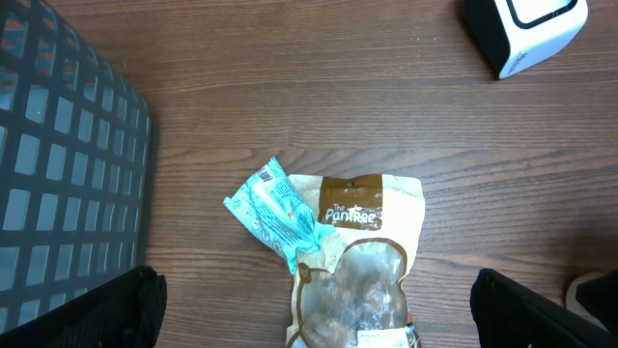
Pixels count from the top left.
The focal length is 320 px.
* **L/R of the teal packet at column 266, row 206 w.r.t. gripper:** left
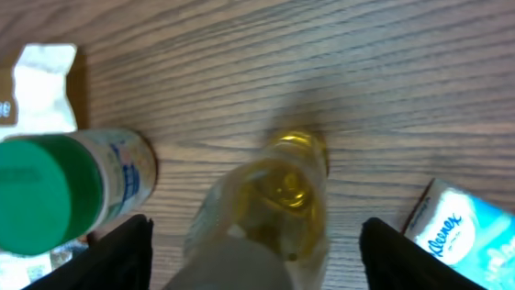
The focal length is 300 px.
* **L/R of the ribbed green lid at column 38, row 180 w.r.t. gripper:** left
